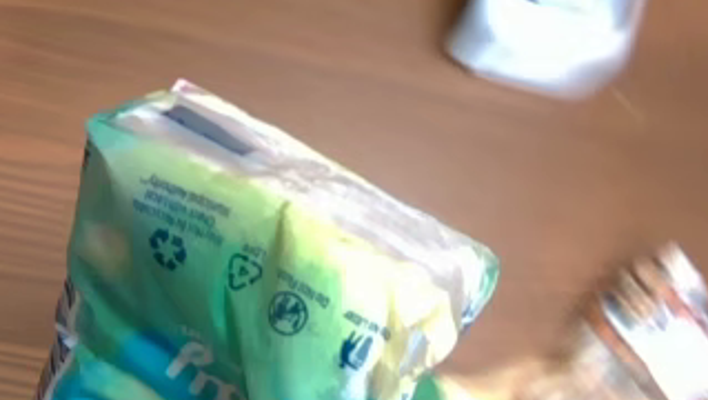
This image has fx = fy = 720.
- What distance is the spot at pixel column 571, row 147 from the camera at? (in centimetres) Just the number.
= 52.3
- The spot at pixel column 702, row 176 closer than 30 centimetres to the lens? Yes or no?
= No
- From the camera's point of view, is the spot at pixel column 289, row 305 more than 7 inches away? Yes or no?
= No
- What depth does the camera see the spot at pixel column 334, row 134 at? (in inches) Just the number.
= 18.7
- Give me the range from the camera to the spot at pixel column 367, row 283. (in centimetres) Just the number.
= 8.1
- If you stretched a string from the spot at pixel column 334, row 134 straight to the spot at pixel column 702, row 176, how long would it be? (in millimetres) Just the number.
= 275
